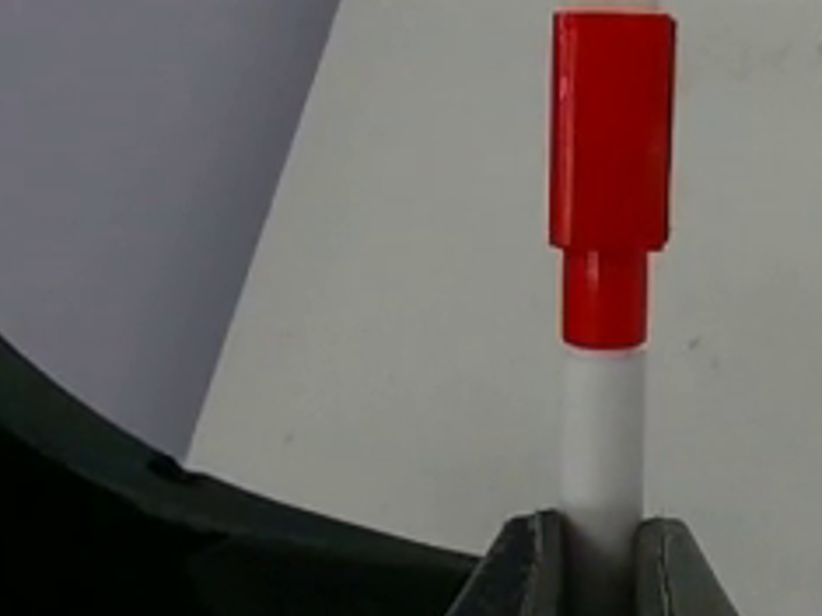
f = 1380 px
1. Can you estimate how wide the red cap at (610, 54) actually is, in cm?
1.1 cm.
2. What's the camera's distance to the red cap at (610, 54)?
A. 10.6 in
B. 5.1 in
B
